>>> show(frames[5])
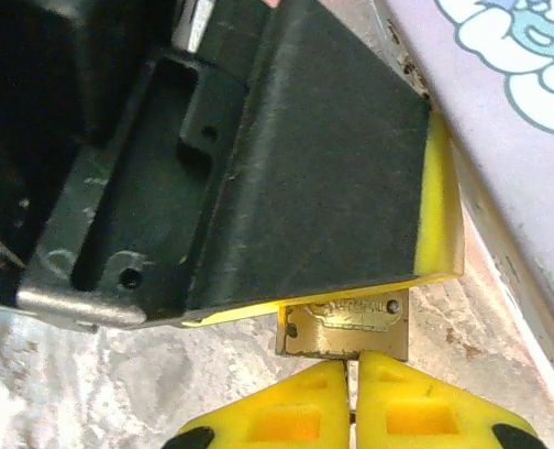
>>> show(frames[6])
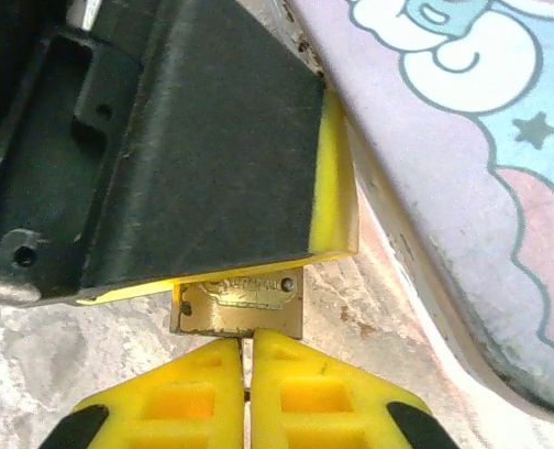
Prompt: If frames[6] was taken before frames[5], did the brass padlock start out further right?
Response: no

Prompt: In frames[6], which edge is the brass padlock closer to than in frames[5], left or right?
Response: left

